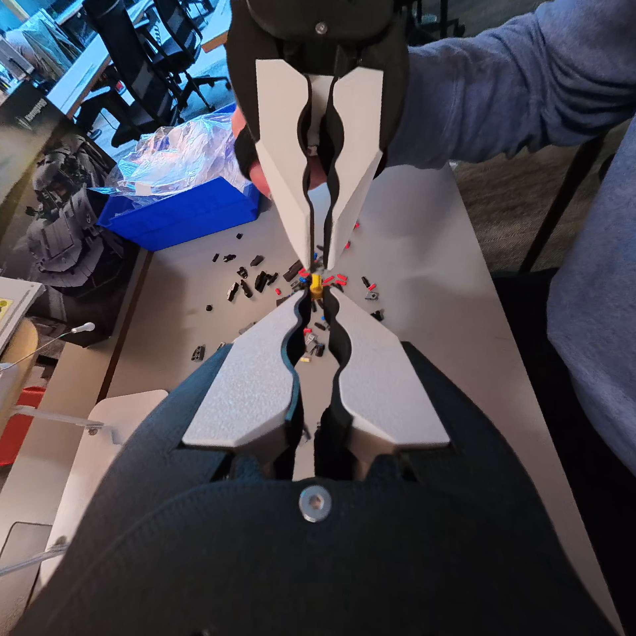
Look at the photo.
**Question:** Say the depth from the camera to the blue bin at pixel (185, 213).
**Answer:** 46.5 centimetres.

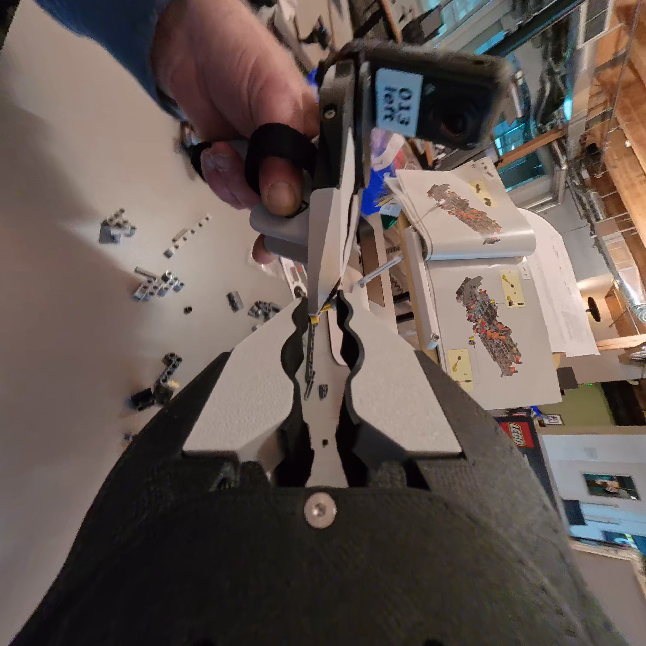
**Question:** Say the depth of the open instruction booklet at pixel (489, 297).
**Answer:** 44.9 centimetres.

